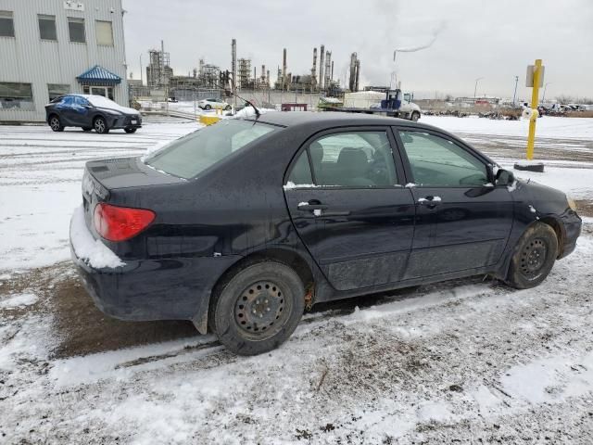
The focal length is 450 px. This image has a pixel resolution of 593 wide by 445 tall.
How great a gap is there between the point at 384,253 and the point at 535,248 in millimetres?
1780

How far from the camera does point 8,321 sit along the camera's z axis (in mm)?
3230

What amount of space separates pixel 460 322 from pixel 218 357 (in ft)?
6.18

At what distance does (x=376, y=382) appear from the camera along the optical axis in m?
2.71

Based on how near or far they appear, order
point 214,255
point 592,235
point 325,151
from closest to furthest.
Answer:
point 214,255 < point 325,151 < point 592,235

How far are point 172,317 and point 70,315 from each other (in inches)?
45.7

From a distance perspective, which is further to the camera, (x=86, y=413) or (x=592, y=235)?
(x=592, y=235)

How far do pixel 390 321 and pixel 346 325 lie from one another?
367 mm

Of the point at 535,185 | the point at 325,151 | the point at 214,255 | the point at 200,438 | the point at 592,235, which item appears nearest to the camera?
the point at 200,438

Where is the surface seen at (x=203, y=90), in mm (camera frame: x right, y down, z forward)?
(-13670, -19383, 65562)

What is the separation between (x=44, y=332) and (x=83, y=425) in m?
1.13

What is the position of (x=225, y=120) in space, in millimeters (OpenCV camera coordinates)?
(-593, -849, 3736)

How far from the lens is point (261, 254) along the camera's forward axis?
9.31ft

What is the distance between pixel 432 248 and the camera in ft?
11.3

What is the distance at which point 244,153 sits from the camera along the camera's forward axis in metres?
2.86

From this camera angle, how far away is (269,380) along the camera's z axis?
270 centimetres

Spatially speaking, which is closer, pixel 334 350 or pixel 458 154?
pixel 334 350

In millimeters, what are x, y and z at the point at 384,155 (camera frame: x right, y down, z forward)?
(656, -504, 3348)

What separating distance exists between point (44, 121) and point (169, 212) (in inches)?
1036

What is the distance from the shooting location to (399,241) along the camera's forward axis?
327 centimetres

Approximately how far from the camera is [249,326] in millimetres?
2914

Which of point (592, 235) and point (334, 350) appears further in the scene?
point (592, 235)

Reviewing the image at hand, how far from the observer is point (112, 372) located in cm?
271
